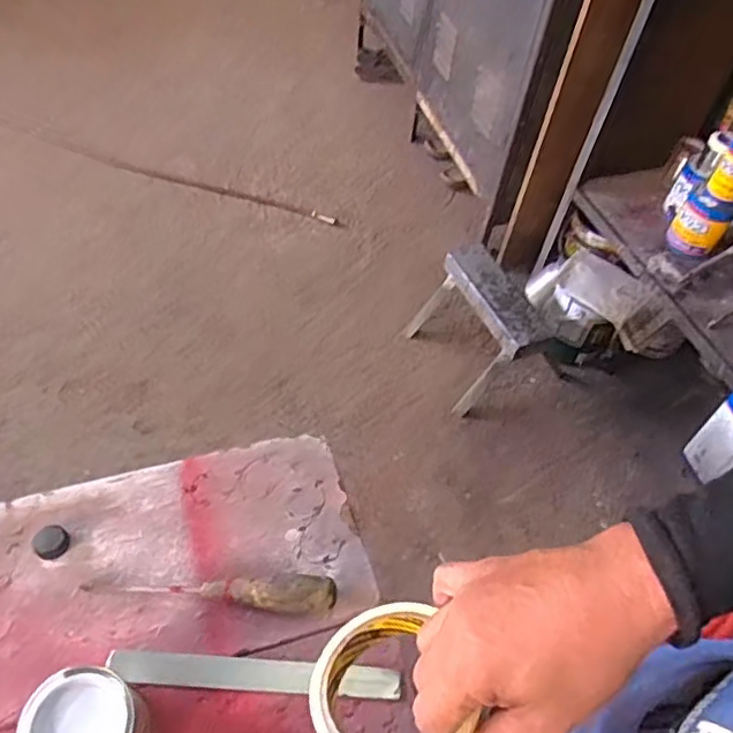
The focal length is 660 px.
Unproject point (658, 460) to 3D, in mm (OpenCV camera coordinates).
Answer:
(648, 208, 1472)

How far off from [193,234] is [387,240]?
1.885ft

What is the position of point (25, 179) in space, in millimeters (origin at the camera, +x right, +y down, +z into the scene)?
(-1053, -579, 2050)

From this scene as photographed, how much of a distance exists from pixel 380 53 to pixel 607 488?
181.9 centimetres

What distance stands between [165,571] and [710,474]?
4.042 feet

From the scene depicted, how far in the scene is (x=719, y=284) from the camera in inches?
54.40

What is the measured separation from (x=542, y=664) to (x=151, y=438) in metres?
1.252

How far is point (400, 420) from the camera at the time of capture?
1.512 metres

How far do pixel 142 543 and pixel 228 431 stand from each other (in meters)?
0.831

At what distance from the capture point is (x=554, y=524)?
4.452 ft

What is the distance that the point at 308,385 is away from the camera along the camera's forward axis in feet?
5.023

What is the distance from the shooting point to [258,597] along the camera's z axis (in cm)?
56.3

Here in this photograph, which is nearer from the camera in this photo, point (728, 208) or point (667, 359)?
point (728, 208)

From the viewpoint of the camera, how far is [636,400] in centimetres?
156.3

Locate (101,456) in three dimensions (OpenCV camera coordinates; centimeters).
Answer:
(-55.0, 18.8, 137.9)

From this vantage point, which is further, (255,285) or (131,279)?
(255,285)

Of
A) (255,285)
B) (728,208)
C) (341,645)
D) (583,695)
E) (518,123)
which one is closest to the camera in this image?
(583,695)

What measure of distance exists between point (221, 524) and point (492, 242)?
131.0 cm

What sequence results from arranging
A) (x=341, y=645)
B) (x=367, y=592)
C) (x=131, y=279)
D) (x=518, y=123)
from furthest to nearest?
(x=131, y=279)
(x=518, y=123)
(x=367, y=592)
(x=341, y=645)

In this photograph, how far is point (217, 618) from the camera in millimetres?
570

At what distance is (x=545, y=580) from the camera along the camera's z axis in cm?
31.4

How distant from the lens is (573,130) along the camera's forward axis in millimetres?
1366

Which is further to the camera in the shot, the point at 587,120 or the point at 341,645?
the point at 587,120
